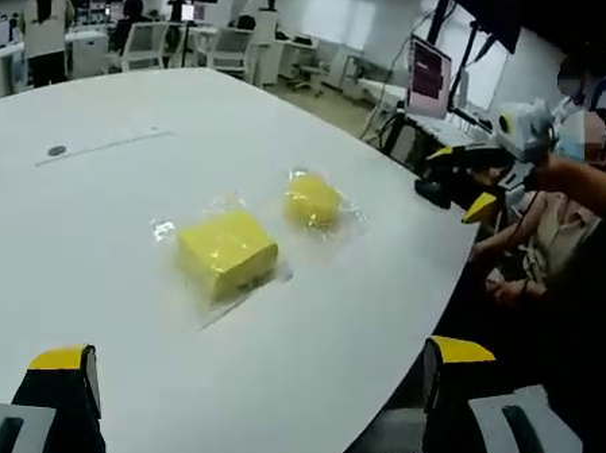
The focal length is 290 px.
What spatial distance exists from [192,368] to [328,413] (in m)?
0.128

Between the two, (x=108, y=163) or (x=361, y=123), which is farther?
(x=361, y=123)

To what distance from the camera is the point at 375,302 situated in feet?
1.102

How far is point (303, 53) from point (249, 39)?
2.046m

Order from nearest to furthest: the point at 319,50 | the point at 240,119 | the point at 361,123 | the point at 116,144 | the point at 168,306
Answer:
the point at 168,306 → the point at 116,144 → the point at 240,119 → the point at 361,123 → the point at 319,50

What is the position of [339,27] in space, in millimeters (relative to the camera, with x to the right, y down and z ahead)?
(789, -3538, 4217)

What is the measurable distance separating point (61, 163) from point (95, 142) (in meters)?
0.092

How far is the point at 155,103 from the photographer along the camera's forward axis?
61.6 centimetres

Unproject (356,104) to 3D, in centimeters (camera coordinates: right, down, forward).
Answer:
(97.1, -205.4, 451.3)

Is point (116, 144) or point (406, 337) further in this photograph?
point (116, 144)

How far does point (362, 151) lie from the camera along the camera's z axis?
2.294ft

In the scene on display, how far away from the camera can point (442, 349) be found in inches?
3.72

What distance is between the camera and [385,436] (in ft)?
0.660

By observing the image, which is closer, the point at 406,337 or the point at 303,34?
the point at 406,337

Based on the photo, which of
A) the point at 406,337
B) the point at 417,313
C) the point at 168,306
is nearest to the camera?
the point at 168,306

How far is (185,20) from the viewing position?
260.9 centimetres

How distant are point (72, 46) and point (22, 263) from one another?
289.4cm

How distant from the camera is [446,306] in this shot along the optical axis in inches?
14.37

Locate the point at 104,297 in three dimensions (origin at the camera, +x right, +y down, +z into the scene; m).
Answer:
(-0.192, 0.073, 0.226)

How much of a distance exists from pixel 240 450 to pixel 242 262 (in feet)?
0.577

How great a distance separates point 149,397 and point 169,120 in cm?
56.2

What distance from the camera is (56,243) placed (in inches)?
9.53

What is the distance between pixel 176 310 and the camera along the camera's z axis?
248mm
